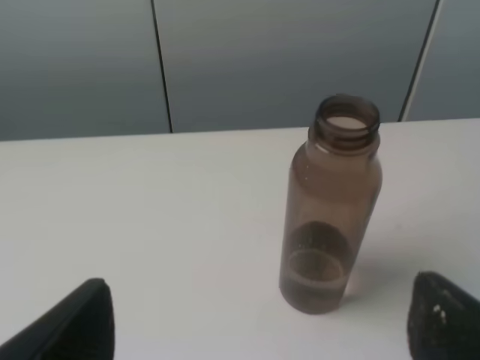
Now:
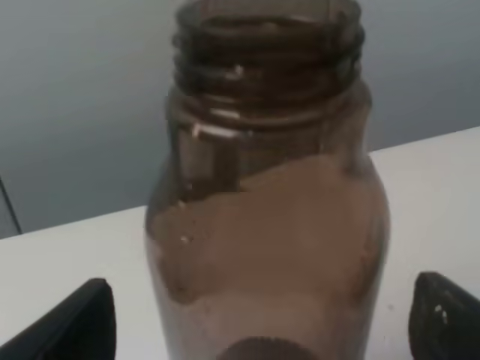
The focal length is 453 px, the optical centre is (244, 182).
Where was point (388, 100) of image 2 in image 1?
[461, 78]
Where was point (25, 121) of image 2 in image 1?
[192, 49]
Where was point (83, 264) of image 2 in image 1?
[224, 158]
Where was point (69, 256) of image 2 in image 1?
[216, 151]
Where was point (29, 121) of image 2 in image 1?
[194, 50]
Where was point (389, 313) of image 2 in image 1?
[394, 229]
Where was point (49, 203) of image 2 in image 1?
[193, 106]
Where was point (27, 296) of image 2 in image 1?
[194, 170]
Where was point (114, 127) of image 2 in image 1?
[247, 62]
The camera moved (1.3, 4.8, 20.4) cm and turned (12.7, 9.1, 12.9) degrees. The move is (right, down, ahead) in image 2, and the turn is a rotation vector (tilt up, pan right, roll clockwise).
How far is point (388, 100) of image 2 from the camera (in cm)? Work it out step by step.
In image 1: (461, 78)
Lens distortion: small
Corrected for the turn = (461, 78) rotated by (-12.7, -9.1, -12.9) degrees = (358, 149)
Disparity in y = 149 − 100 = 49 px
Pixels from centre = 149 − 182 = -33 px
Depth = (focal length × move down − pixels from centre × move ahead) ÷ disparity = (453 × 4.8 − (-33) × 20.4) ÷ 49 = (2174.4 − (-673.2)) ÷ 49 = 2847.6 ÷ 49 = 58.1 cm
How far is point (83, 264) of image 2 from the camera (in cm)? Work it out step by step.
In image 1: (224, 158)
Lens distortion: small
Corrected for the turn = (224, 158) rotated by (-12.7, -9.1, -12.9) degrees = (157, 273)
Disparity in x = 157 − 83 = 74 px
Pixels from centre = 157 − 244 = -87 px
Depth = (focal length × move right − pixels from centre × move ahead) ÷ disparity = (453 × 1.3 − (-87) × 20.4) ÷ 74 = (588.9 − (-1774.8)) ÷ 74 = 2363.7 ÷ 74 = 31.9 cm
